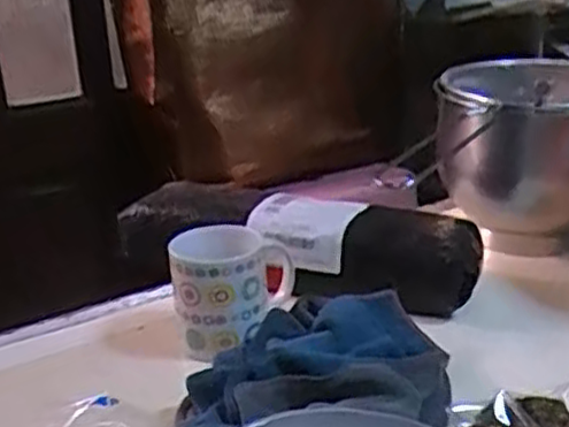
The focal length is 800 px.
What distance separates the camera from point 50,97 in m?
1.504

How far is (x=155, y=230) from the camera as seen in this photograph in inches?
35.52

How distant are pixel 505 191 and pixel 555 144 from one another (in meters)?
0.079

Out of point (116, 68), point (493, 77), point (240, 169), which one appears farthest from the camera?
point (116, 68)

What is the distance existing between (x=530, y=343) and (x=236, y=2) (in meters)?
1.009

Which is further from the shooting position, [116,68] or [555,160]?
[116,68]

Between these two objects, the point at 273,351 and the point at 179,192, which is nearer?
the point at 273,351

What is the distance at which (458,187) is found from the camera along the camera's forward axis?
947mm

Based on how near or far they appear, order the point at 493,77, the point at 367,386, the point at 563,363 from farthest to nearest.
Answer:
the point at 493,77
the point at 563,363
the point at 367,386

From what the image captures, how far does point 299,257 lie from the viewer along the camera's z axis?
78.5 cm

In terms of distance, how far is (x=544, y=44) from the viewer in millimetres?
1571

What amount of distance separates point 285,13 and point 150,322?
3.037 ft

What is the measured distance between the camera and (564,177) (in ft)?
2.886

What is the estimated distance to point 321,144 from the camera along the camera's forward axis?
4.703 ft

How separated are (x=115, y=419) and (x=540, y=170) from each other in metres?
0.548

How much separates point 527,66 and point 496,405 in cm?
58.2

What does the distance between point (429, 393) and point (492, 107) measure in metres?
0.360

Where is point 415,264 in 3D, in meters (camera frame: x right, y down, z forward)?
(0.126, 0.049, 0.761)

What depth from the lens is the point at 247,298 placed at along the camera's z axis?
2.253 ft

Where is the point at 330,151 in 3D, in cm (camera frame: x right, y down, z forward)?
(8.4, -11.3, 146.7)

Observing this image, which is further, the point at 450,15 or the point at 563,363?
the point at 450,15

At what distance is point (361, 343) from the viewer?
608 millimetres

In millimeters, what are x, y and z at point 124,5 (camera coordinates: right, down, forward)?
(-325, -423, 1669)
